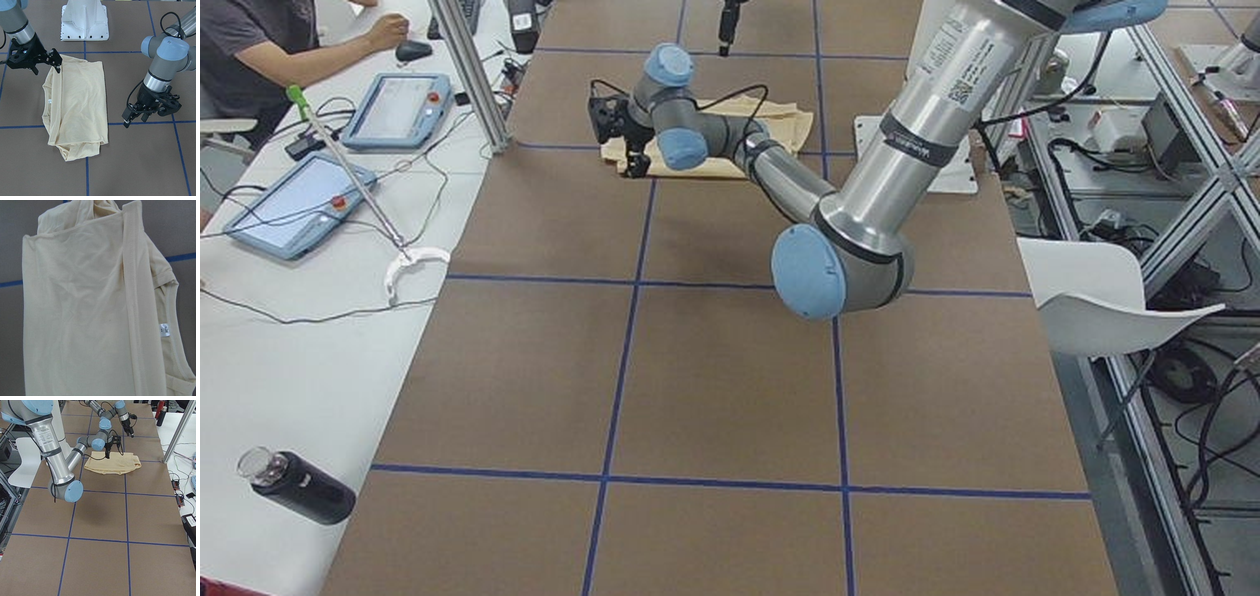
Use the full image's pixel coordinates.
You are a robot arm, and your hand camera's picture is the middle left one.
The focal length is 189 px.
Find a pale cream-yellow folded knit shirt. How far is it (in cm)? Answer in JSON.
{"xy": [83, 323], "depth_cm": 32.9}
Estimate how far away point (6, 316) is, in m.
0.39
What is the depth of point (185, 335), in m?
0.30
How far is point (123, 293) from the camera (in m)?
0.32
